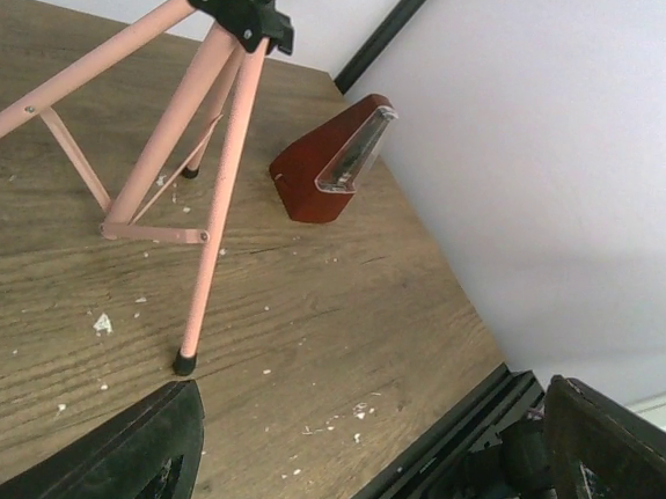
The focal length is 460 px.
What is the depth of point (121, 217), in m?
0.405
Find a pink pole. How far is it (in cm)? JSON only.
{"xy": [125, 43], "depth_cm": 28.8}
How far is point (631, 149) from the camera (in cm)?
71.8
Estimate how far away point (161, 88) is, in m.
0.626
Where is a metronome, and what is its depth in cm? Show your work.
Location: (317, 171)
Edge pixels: (283, 199), (382, 138)
Size in the image = sqrt((382 - 283)**2 + (199 - 138)**2) = 116 px
Actual size ~ 16.7 cm
Depth = focal length * actual size / size in the image = 460 * 16.7 / 116 = 66.2 cm
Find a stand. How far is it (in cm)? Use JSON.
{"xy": [248, 27], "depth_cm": 27.9}
